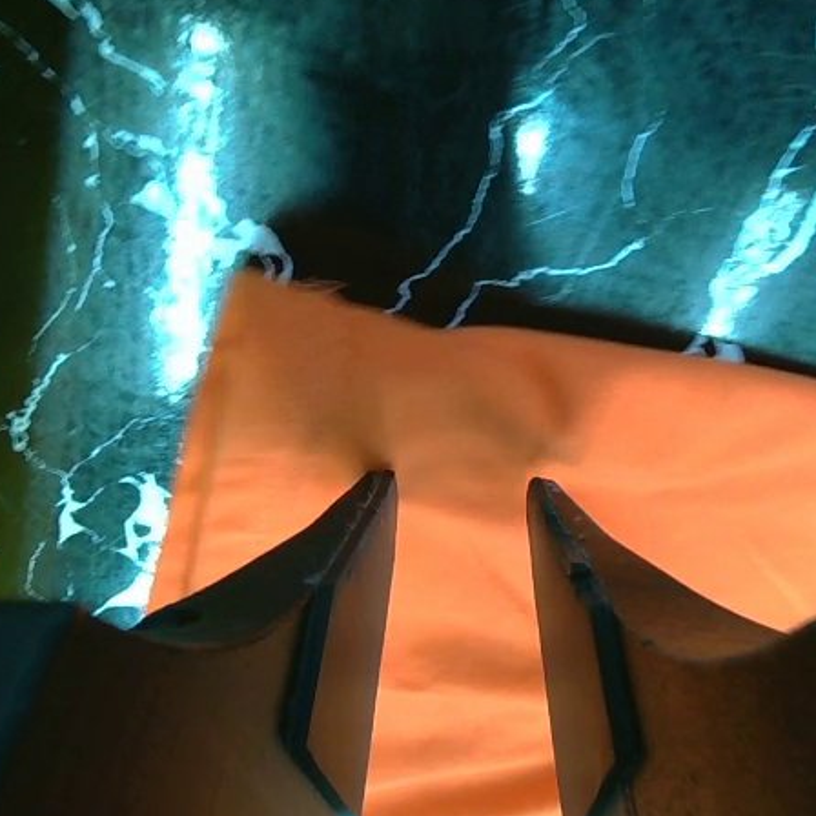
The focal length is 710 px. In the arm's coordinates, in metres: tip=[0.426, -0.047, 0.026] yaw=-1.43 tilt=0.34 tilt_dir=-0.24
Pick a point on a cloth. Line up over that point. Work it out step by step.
Cloth: pixel (802, 499)
Going straight down, the gripper lands at: (457, 469)
Offset right in the picture ≈ 0.085 m
Offset up in the picture ≈ -0.017 m
Picture right, in the arm's axes = (cos(yaw), sin(yaw)) = (cos(-1.43), sin(-1.43)) = (0.140, -0.990)
Picture up, in the arm's axes = (-sin(yaw), cos(yaw)) = (0.990, 0.140)
Move = offset right * picture right + offset up * picture up = 0.085 * (0.140, -0.990) + (-0.017) * (0.990, 0.140) = (-0.005, -0.087) m
Target = tip + move = (0.426, -0.047) + (-0.005, -0.087) = (0.421, -0.134) m
Length of the move = sqrt((-0.005)^2 + (-0.087)^2) = 0.087 m
Lined up before the move (within 0.02 m)? 0.087 >= 0.02, so no
